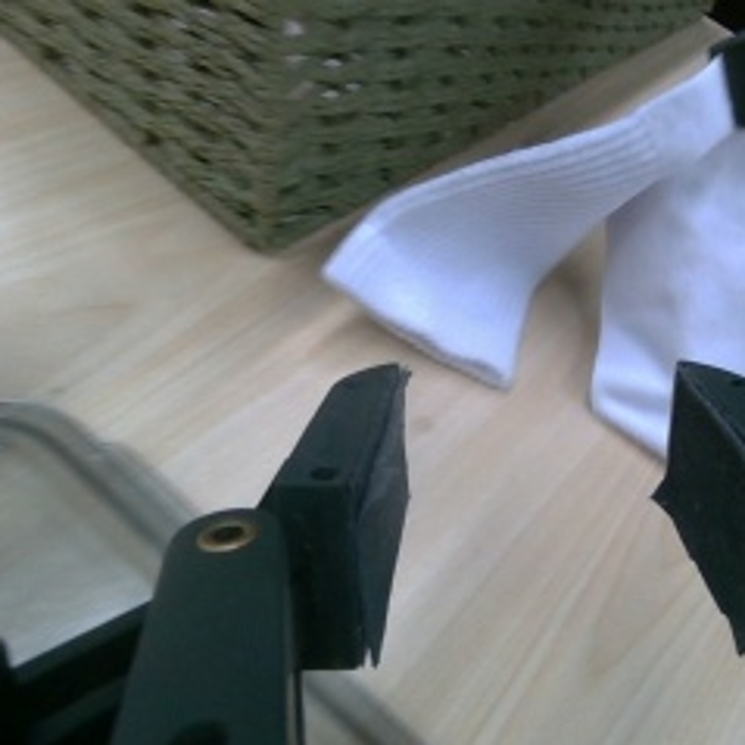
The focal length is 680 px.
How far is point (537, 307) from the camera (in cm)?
24.5
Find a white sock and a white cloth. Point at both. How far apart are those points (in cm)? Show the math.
White sock: at (715, 303), depth ~ 21.4 cm
White cloth: at (690, 182), depth ~ 19.6 cm
Gap in the image plane ~ 3.6 cm
Depth gap = 21.4 - 19.6 = 1.8 cm
Straight-line distance = sqrt(gap in the image plane**2 + depth gap**2) = sqrt(3.6**2 + 1.8**2) = 4.0 cm
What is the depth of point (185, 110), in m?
0.20
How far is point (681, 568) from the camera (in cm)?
19.8
